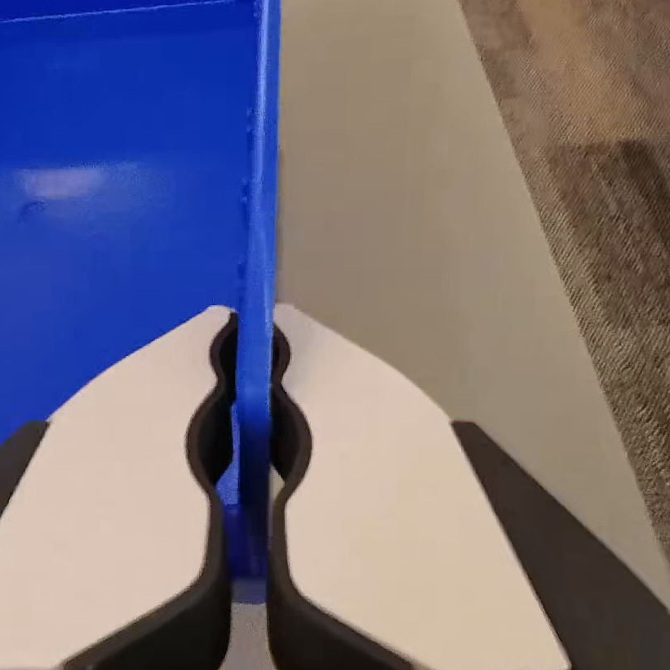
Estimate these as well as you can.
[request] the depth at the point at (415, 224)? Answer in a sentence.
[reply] Measured from the camera, the point at (415, 224) is 32.7 centimetres away.
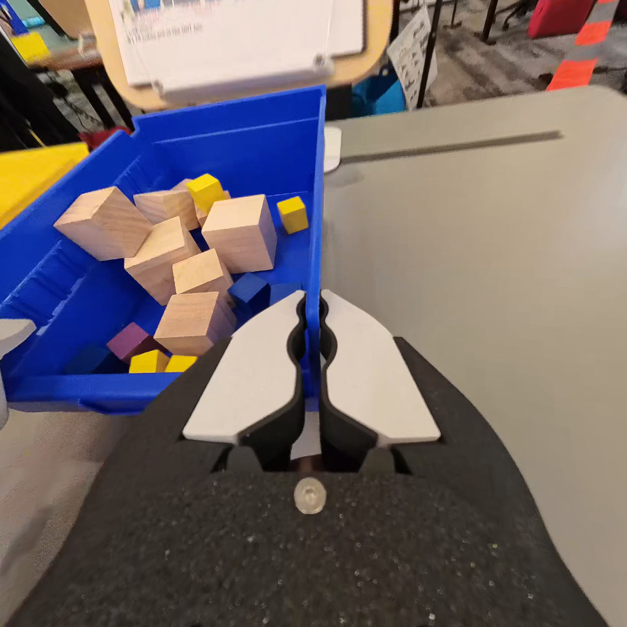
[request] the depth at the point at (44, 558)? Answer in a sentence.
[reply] Measured from the camera, the point at (44, 558) is 16.4 centimetres away.
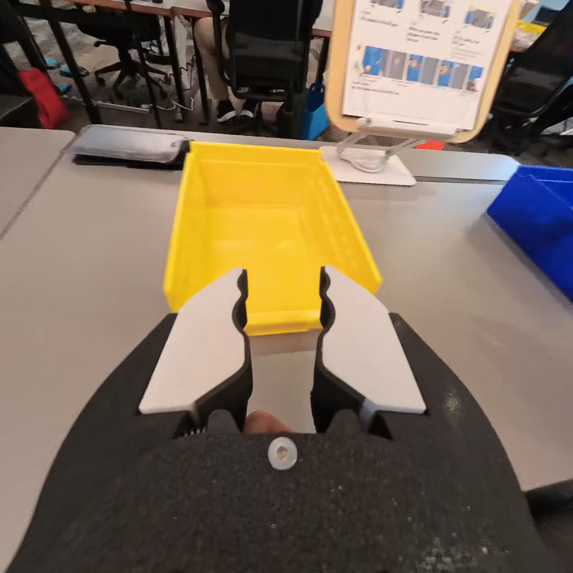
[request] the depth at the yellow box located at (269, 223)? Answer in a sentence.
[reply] Measured from the camera, the yellow box located at (269, 223) is 43.5 centimetres away.
